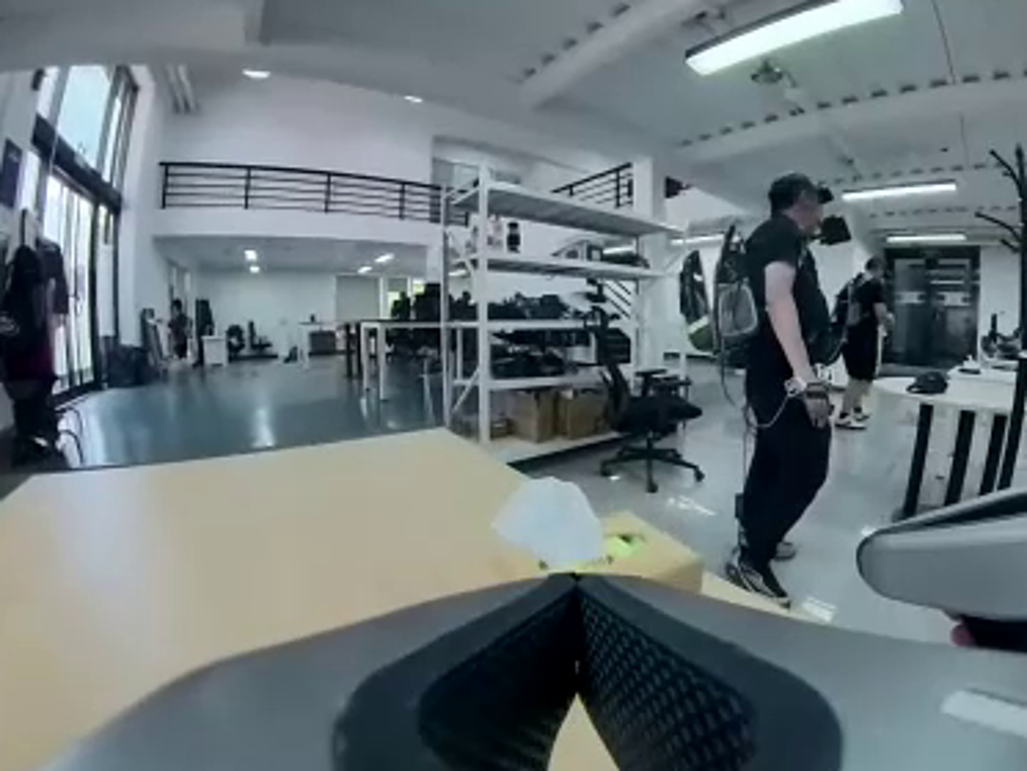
**Question:** How far should the jaws open to grab the white tissue at pixel (549, 516)? Round it.
**Answer:** approximately 0.10 m

**Question:** depth of the white tissue at pixel (549, 516)
Round it.
**Answer:** approximately 0.36 m

